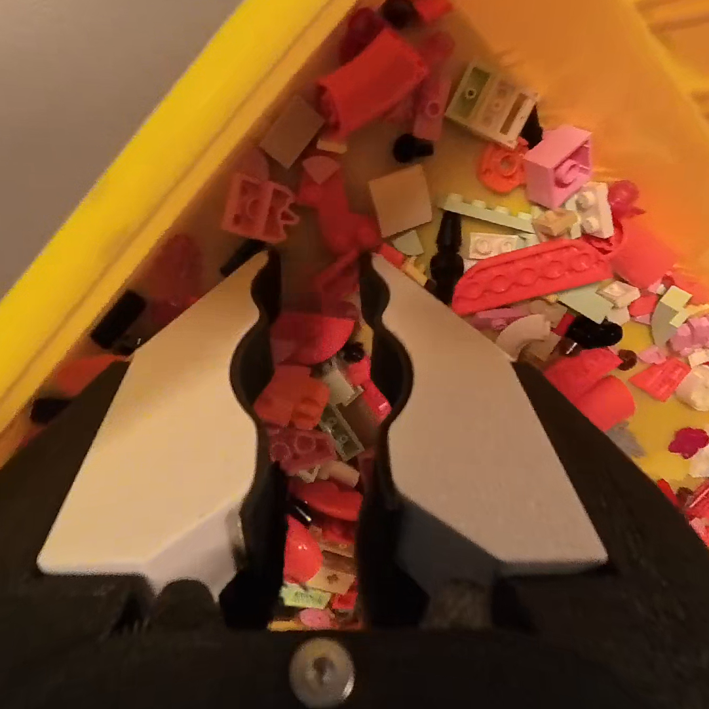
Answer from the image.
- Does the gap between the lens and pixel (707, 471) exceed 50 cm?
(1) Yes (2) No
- 2
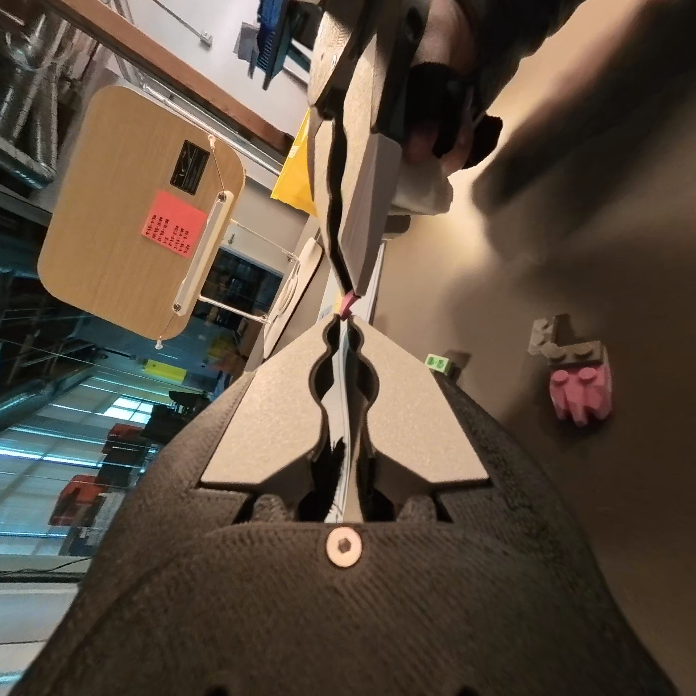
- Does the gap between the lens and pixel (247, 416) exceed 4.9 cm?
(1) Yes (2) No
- 1
